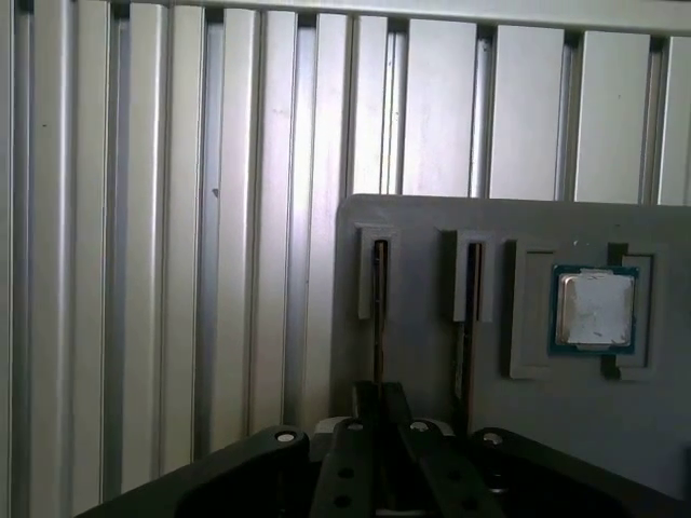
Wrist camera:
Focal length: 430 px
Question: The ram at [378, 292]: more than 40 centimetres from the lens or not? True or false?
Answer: False.

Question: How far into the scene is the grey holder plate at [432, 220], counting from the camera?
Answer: 18.3 centimetres.

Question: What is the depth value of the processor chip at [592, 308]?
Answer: 17.5 centimetres.

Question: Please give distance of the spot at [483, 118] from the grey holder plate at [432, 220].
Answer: 5.3 centimetres.

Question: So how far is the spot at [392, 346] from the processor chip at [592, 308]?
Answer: 8.4 centimetres.

